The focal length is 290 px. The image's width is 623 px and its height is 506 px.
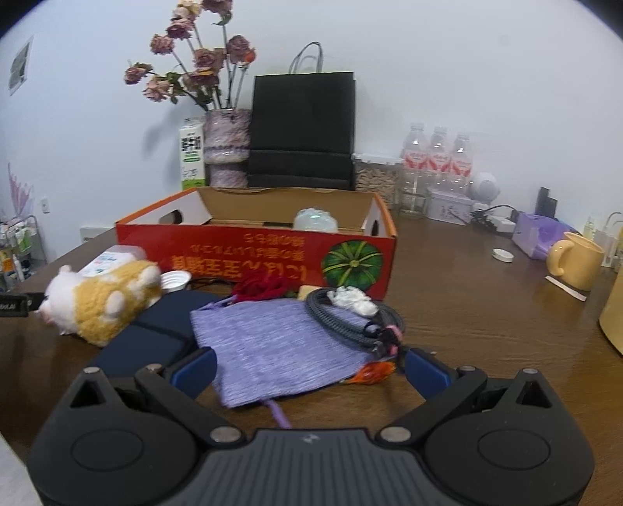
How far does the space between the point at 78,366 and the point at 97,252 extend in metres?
0.31

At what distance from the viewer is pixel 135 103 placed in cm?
77.0

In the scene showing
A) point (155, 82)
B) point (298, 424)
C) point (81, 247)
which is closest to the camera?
point (298, 424)

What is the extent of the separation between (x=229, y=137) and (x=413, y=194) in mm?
485

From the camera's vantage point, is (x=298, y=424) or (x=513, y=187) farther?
(x=513, y=187)

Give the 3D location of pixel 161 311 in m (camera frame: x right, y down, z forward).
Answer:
(-0.131, 0.027, 0.227)

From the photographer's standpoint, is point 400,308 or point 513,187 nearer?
point 400,308

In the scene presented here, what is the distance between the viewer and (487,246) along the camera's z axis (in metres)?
0.49

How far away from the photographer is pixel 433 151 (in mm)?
654

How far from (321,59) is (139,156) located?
2.365 ft

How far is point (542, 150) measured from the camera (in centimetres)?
58.2

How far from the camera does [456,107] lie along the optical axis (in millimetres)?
609

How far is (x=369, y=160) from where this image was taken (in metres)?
0.63

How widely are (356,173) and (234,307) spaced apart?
540 mm

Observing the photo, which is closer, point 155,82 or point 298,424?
point 298,424

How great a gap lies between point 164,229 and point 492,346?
1.212 ft

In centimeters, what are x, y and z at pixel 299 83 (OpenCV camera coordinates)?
(-3.2, -47.8, 58.3)

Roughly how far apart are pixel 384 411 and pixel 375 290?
144 millimetres

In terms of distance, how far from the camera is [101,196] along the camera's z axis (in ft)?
3.21

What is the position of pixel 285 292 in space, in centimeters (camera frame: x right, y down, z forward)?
(-2.5, 1.1, 26.6)

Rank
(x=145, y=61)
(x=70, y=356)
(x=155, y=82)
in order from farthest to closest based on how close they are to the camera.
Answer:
(x=145, y=61) > (x=155, y=82) > (x=70, y=356)

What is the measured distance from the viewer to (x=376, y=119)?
0.68 metres

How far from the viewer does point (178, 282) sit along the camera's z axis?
29.6 centimetres
